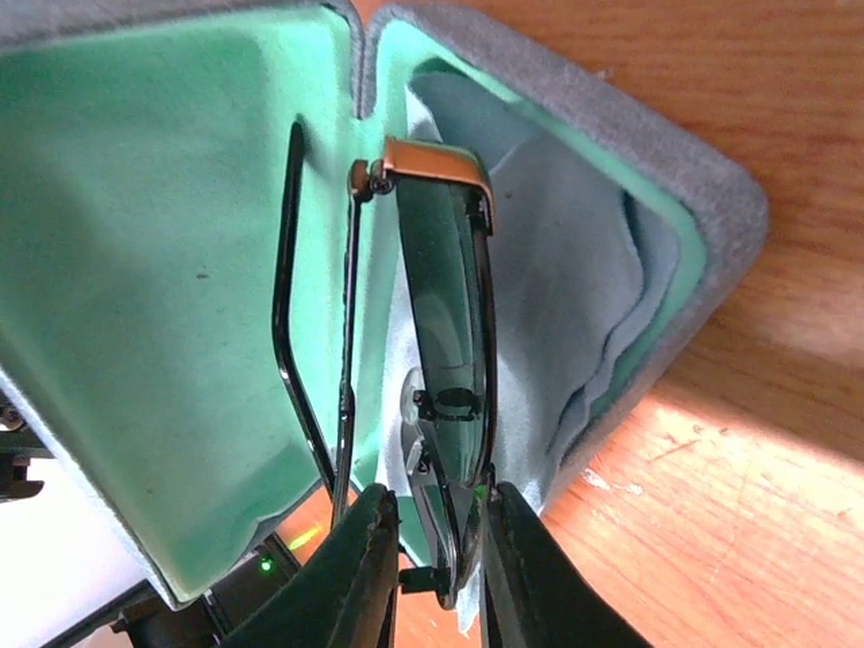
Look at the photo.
### Tell me whether the jaws would still fall short of the case at (149, 111) once pushed 3.2 cm along their axis. Yes or no?
No

### Where does the case at (149, 111) lie vertically with respect to the gripper's line of approach, according to the wrist camera?
That's 6.5 cm up, gripper frame.

### Is the case at (149, 111) left or right of the gripper, and by how much?
My estimate is 4.4 cm left.

